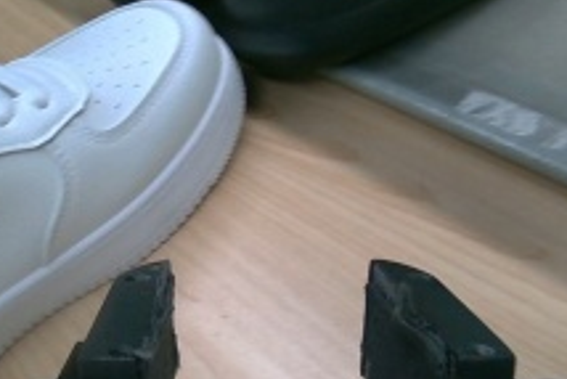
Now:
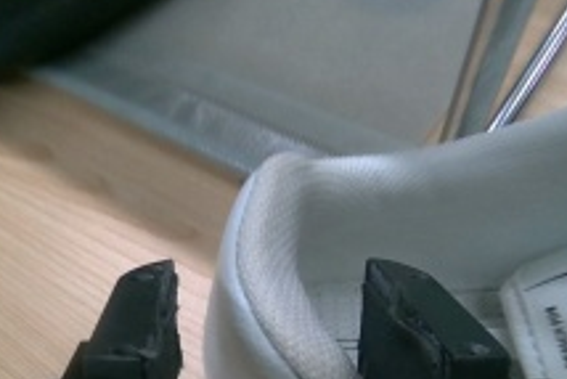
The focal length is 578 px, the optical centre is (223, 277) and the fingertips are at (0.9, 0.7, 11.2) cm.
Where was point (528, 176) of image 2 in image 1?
out of view
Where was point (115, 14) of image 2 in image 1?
[434, 19]
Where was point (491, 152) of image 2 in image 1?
out of view
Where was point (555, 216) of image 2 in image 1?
out of view
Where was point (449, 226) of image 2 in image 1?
out of view
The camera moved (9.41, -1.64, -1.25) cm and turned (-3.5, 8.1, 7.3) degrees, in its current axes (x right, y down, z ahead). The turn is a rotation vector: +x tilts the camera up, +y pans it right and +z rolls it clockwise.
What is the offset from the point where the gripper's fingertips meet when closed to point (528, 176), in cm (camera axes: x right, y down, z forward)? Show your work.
Match in image 1: out of view, so can't triangulate
Depth by eye ≈ 14.8 cm
Right of the camera = (x - centre x) · depth / focal length = (528 - 223) · 14.8 / 578 = 7.8 cm
Down from the camera = (y - centre y) · depth / focal length = (176 - 277) · 14.8 / 578 = -2.6 cm
Offset = (right, down, depth) - fingertips = (7.8, -2.6, 14.8) - (0.9, 0.7, 11.2) = (6.9, -3.3, 3.6) cm
Between the fingers? no
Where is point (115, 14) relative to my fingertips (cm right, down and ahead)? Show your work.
Match in image 1: (434, 19)
Lens distortion: small
Corrected for the turn = (434, 19) rotated by (3.5, -8.1, -7.3) degrees = (315, -34)
Parallax in x = 315 - 115 = 200 px
Pixels from centre = 315 - 223 = 92 px
Depth = (focal length · move right - pixels from centre · move ahead) / parallax = (578 · 9.41 - 92 · (-1.25)) / 200 = (5438.98 - (-115)) / 200 = 5553.98 / 200 = 27.8 cm
Right of the camera = (x - centre x) · depth / focal length = (115 - 223) · 27.8 / 578 = -5.2 cm
Down from the camera = (y - centre y) · depth / focal length = (14 - 277) · 27.8 / 578 = -12.6 cm
Offset = (right, down, depth) - fingertips = (-5.2, -12.6, 27.8) - (0.9, 0.7, 11.2) = (-6.1, -13.3, 16.6) cm
Between the fingers? no
